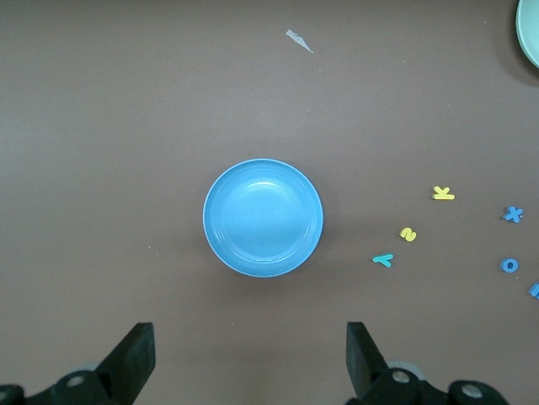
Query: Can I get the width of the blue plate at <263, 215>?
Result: 19.8 centimeters.
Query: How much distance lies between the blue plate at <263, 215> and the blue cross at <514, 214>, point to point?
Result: 42.6 centimeters.
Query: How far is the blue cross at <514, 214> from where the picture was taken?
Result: 54.9 centimeters.
